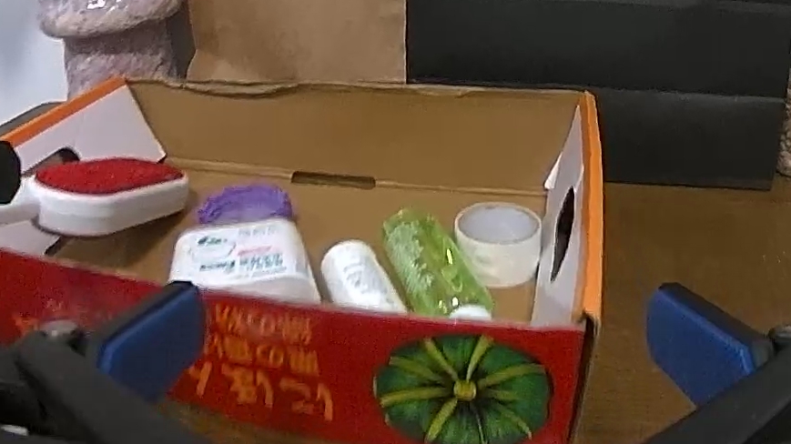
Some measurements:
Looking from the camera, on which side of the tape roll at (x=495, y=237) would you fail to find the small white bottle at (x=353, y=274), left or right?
Right
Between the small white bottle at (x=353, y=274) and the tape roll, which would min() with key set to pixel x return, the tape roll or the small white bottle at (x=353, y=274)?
The small white bottle
